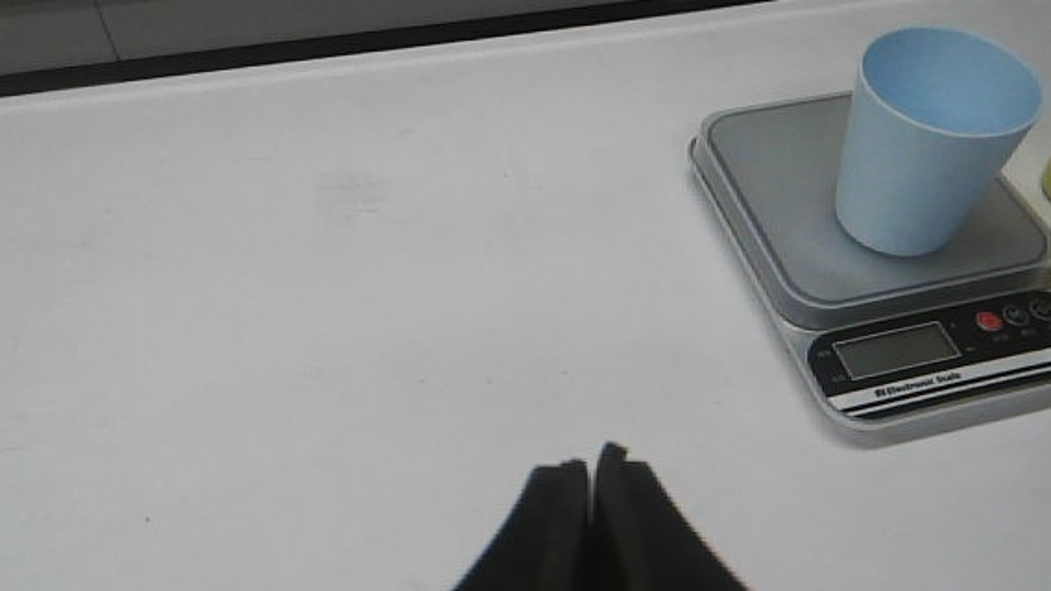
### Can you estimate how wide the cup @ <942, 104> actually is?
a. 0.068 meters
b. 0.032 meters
a.

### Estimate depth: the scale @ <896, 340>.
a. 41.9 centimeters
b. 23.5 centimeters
a.

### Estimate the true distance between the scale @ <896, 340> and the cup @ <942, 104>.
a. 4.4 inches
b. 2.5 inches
a.

